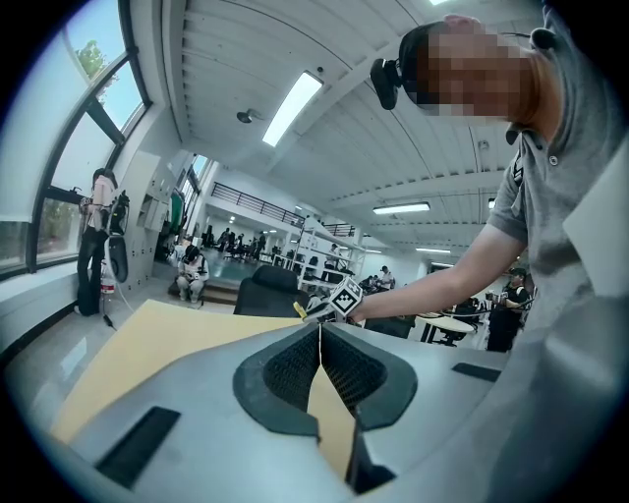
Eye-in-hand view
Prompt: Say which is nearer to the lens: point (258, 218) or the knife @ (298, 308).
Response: the knife @ (298, 308)

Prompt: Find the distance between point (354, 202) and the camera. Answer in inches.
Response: That's 136 in.

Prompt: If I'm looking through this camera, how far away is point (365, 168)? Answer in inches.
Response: Point (365, 168) sits about 92 in away.

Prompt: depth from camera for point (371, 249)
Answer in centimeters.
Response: I'd estimate 489 cm.

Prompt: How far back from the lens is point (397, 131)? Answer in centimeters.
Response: 142 cm from the camera.

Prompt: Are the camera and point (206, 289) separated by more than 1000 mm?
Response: Yes

